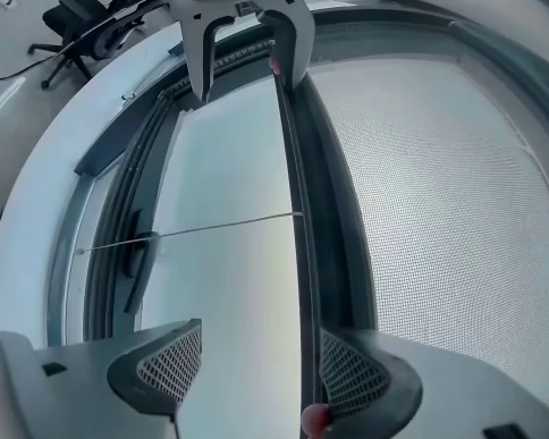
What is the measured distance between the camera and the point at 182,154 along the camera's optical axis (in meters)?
0.341

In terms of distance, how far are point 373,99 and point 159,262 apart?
459mm

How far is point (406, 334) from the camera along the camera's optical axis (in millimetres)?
125

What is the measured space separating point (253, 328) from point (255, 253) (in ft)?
0.290

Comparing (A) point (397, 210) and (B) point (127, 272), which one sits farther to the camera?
(B) point (127, 272)

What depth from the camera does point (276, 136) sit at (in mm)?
273

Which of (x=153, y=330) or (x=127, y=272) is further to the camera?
(x=127, y=272)

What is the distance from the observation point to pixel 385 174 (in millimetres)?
196

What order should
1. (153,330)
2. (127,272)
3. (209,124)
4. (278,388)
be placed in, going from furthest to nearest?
(209,124), (127,272), (278,388), (153,330)

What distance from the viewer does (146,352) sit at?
4.7cm

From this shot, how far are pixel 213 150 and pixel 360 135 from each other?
252mm

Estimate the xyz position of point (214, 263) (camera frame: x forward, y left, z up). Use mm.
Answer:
(215, 80, -59)

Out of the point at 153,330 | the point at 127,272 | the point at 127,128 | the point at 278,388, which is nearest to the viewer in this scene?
the point at 153,330

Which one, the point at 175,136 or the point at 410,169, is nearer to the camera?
the point at 410,169

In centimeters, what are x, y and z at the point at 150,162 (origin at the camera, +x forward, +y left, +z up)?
(29.9, 25.3, 12.4)

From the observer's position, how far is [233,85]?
0.366 m

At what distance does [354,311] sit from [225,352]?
164 millimetres

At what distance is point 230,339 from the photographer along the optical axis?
16.9 centimetres

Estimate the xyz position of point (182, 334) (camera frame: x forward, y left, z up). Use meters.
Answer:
(0.074, 0.051, -0.063)

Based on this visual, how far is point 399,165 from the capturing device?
195mm

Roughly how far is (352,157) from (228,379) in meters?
0.322

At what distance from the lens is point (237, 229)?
0.226 metres

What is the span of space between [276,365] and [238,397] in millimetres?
68
